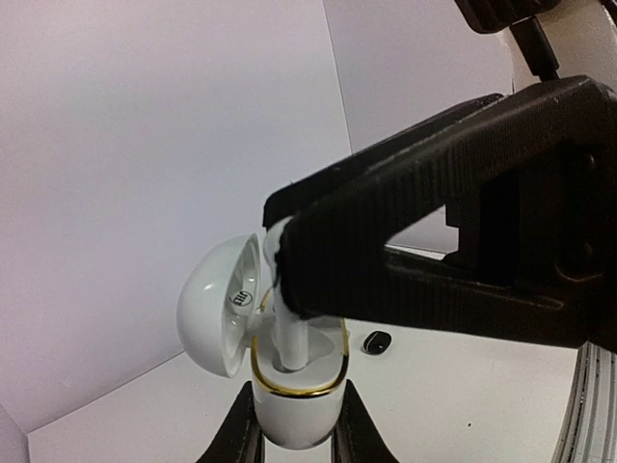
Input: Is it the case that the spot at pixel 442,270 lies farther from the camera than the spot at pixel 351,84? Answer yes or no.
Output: No.
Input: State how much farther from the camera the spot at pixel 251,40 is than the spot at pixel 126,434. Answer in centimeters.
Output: The spot at pixel 251,40 is more remote from the camera than the spot at pixel 126,434 by 28.3 cm.
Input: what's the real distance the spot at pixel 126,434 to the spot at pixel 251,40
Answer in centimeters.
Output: Measured point to point, the spot at pixel 126,434 and the spot at pixel 251,40 are 89.9 cm apart.
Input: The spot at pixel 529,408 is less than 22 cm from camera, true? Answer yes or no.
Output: No.
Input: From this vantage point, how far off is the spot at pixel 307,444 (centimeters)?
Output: The range from the camera to the spot at pixel 307,444 is 6.6 cm.
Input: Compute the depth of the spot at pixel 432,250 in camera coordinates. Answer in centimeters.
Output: The scene depth at the spot at pixel 432,250 is 95.7 cm.
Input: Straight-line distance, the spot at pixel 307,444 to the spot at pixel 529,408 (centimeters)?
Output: Between the spot at pixel 307,444 and the spot at pixel 529,408, the distance is 49.8 cm.
